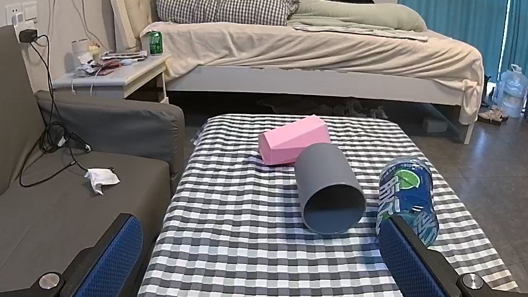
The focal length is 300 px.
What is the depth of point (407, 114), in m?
1.921
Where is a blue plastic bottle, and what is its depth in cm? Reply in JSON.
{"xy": [406, 179], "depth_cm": 30.5}
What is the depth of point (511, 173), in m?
1.280
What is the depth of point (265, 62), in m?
1.512
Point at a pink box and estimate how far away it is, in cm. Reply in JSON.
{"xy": [280, 145], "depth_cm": 42.6}
